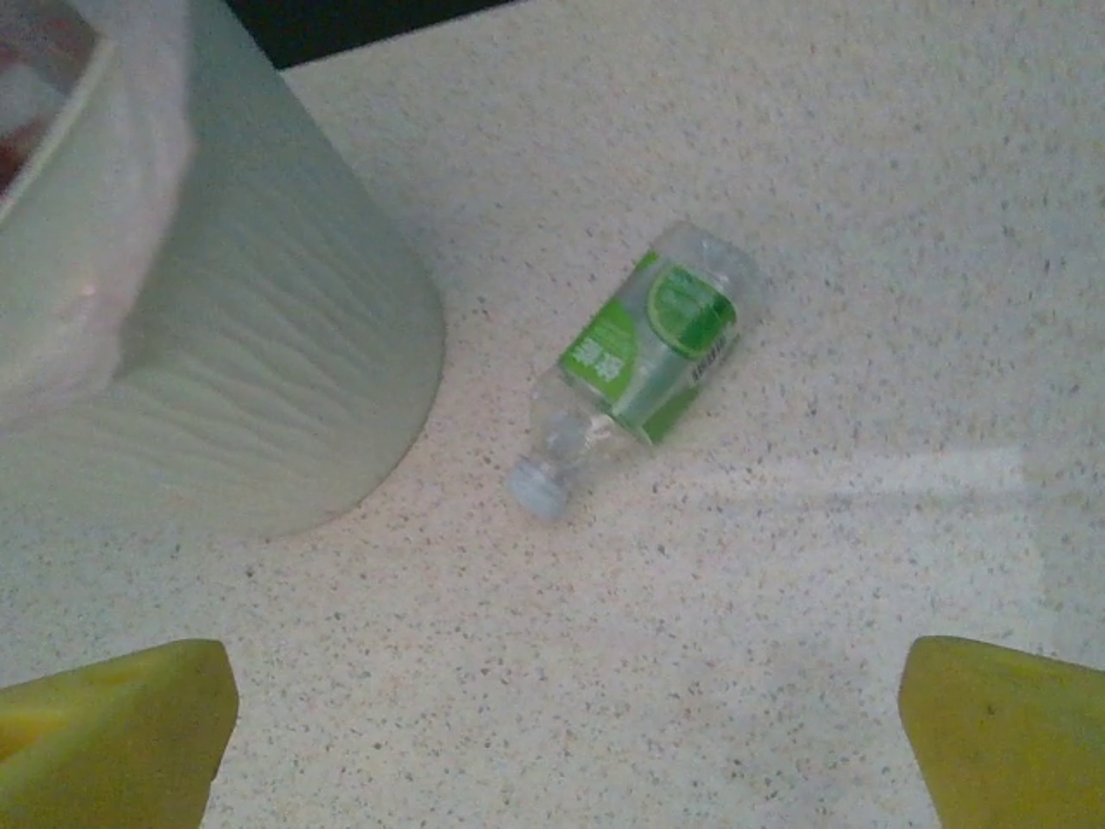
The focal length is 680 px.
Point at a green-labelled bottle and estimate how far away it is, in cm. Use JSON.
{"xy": [643, 363], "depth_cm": 31.3}
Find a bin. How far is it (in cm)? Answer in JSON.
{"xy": [227, 346], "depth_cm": 25.3}
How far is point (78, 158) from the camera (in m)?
0.18
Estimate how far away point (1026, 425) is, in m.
0.30
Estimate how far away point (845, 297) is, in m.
0.35
